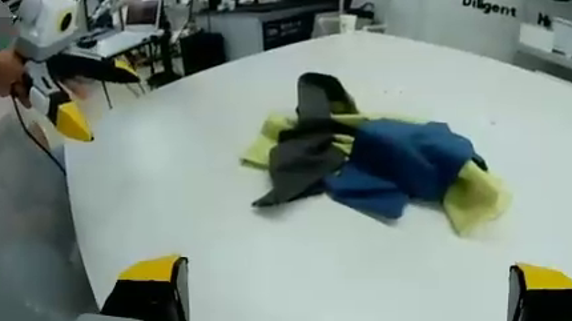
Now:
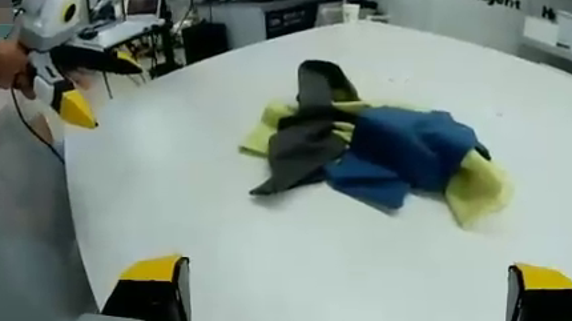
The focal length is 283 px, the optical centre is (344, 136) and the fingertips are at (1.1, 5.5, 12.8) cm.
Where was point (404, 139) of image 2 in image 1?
[403, 151]
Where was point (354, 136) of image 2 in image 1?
[354, 148]
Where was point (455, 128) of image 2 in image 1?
[453, 139]
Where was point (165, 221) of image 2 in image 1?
[165, 231]
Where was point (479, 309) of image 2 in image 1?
[477, 316]
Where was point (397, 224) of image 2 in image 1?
[395, 234]
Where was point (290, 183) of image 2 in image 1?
[291, 195]
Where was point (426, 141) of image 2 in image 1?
[424, 153]
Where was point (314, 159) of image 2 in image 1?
[314, 171]
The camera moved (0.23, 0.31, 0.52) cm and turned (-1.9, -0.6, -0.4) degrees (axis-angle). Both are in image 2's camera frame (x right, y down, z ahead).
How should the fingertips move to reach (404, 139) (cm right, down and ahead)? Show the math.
In image 1: (403, 151)
Lens distortion: small
Without the rotation = (403, 151) rotated by (1.9, 0.6, 0.4) degrees = (406, 142)
Shift in y = 142 - 139 = 3 px, too small to triangulate
Depth by eye ≈ 29.9 cm
Right of the camera ≈ 6.5 cm
Down from the camera ≈ 0.3 cm
From the fingertips = (right, down, depth) - fingertips = (6.5, 0.3, 29.9) - (1.1, 5.5, 12.8) = (5.4, -5.2, 17.1) cm
Between the fingers? no
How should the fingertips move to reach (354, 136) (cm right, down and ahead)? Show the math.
In image 1: (354, 148)
Lens distortion: small
Without the rotation = (354, 148) rotated by (1.9, 0.6, 0.4) degrees = (357, 139)
Shift in x = 357 - 354 = 3 px, too small to triangulate
Depth by eye ≈ 33.4 cm
Right of the camera = (x - centre x) · depth / focal length = (354 - 344) · 33.4 / 283 = 1.2 cm
Down from the camera = (y - centre y) · depth / focal length = (136 - 136) · 33.4 / 283 = 0.0 cm
From the fingertips = (right, down, depth) - fingertips = (1.2, 0.0, 33.4) - (1.1, 5.5, 12.8) = (0.1, -5.5, 20.6) cm
Between the fingers? no
